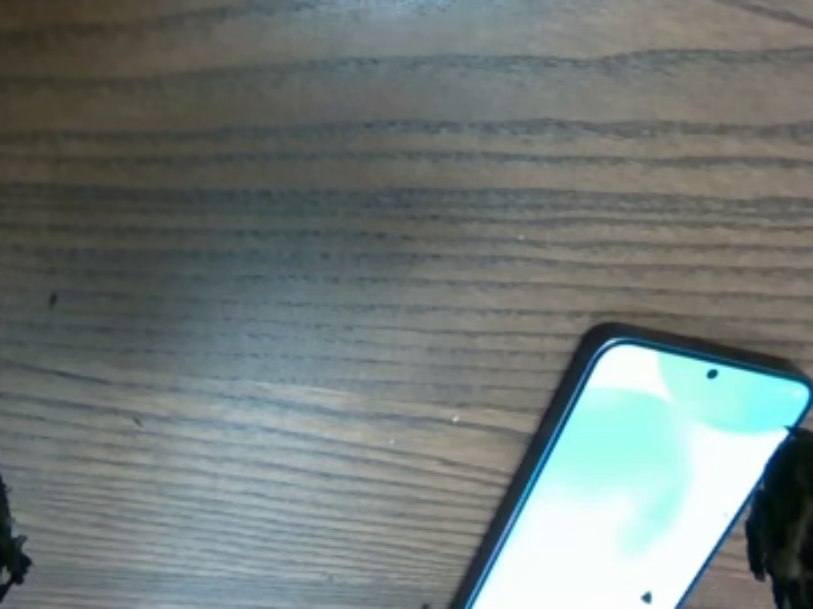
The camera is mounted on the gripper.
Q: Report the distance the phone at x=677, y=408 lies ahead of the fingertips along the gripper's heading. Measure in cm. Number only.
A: 9.7
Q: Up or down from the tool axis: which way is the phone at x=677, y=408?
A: down
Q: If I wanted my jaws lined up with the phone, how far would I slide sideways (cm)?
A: right by 9.2
